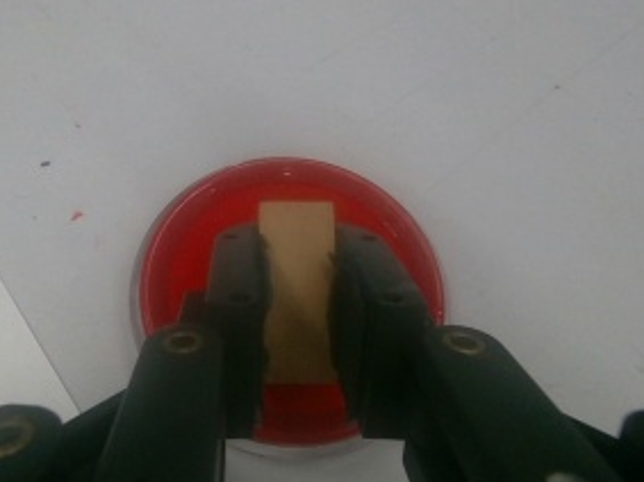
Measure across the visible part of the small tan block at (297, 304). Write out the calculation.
Actual span ≈ 3.8 cm
Endpoints: (296, 200), (299, 387)
Apparent span = √((299 − 296)² + (387 − 200)²) = 187 px
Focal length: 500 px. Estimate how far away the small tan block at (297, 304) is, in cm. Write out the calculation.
Depth = focal length × actual span / apparent span = 500 × 3.8 / 187 = 10.2 cm
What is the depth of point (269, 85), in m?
0.170
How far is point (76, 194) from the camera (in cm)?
14.8
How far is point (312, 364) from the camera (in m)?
0.098
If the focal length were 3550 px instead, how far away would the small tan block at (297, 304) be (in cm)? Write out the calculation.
Depth = focal length × actual span / apparent span = 3550 × 3.8 / 187 = 72.1 cm
